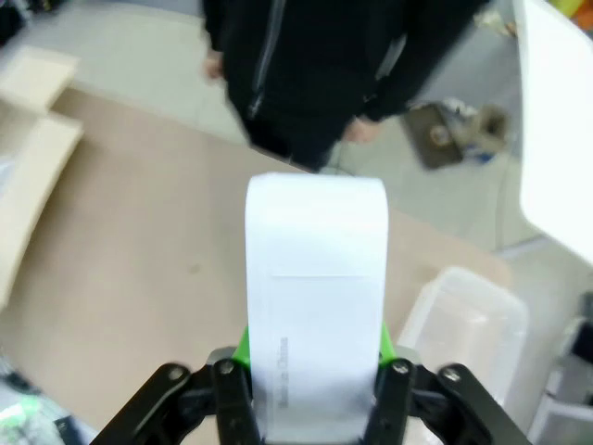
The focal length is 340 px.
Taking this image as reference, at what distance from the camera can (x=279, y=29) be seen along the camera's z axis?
0.465m

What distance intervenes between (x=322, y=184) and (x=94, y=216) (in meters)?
0.594

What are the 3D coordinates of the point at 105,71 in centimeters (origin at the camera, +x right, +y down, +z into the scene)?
(-112.6, -92.7, 160.5)

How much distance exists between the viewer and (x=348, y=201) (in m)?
0.100

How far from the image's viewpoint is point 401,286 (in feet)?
1.884

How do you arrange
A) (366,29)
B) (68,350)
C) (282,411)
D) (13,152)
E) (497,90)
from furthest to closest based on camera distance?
(497,90), (13,152), (68,350), (366,29), (282,411)

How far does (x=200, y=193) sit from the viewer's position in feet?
1.910

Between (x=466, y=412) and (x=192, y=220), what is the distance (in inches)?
21.51

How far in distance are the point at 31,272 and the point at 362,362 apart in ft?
2.240

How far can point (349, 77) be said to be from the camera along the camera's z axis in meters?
0.536

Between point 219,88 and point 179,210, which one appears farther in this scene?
point 219,88

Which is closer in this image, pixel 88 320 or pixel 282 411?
pixel 282 411

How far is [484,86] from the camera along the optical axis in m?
1.584

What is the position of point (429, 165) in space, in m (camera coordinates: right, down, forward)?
(0.690, -0.332, 1.638)

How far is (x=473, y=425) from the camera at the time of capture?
0.248 ft

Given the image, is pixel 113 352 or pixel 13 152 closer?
pixel 113 352

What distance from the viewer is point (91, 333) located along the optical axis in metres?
0.505

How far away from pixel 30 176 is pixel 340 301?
1.977 ft

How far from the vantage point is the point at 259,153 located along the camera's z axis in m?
0.609

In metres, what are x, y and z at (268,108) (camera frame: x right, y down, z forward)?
(-0.057, -0.243, 0.643)

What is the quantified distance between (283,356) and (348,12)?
46.8cm

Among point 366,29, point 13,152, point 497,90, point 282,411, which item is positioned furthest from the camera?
point 497,90

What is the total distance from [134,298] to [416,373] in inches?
21.23
